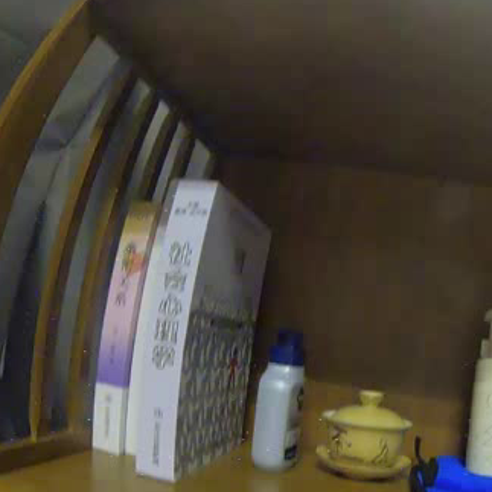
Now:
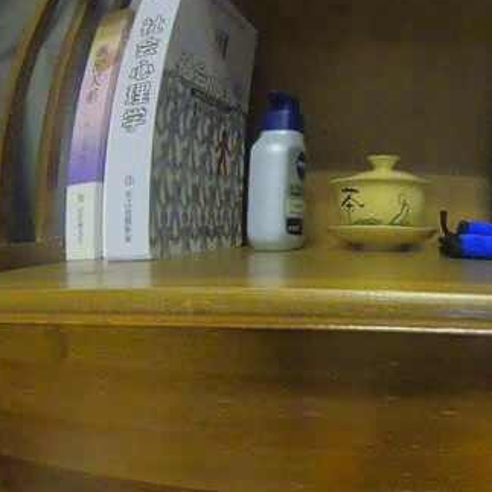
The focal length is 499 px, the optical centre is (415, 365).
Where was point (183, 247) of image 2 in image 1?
[198, 464]
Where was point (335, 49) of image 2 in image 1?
[342, 258]
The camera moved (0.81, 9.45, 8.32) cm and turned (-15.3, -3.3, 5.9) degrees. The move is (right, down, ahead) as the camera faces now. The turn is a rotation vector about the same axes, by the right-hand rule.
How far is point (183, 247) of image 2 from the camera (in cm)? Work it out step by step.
In image 1: (198, 464)
Lens distortion: too large to triangulate
Estimated depth ≈ 29.7 cm
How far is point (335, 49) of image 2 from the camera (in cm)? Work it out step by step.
In image 1: (342, 258)
Lens distortion: too large to triangulate
Estimated depth ≈ 38.6 cm
